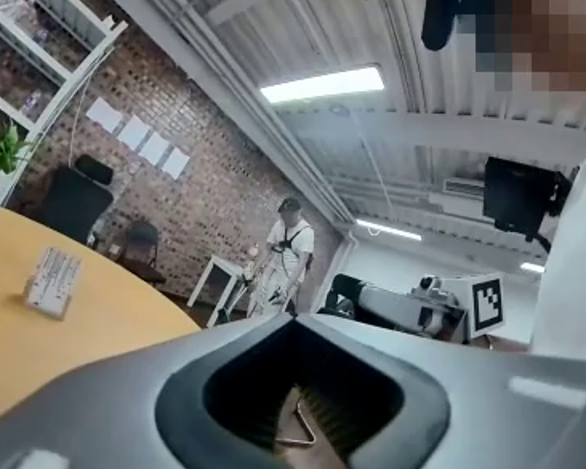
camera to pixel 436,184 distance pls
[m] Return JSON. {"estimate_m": 3.162}
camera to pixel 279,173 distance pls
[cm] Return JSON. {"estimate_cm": 379.1}
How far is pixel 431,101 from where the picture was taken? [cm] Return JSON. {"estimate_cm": 195.4}
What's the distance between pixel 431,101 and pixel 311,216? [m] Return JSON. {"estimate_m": 2.893}
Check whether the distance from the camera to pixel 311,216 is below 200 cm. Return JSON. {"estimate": false}
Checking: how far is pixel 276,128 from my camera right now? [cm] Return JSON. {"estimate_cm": 291.2}
